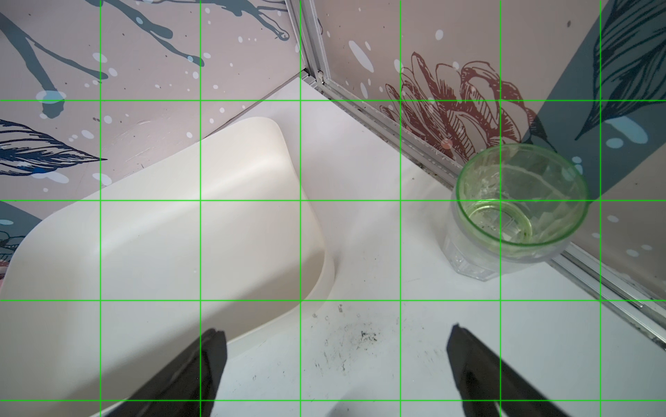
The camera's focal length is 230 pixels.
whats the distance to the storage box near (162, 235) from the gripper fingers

About 14.5 in

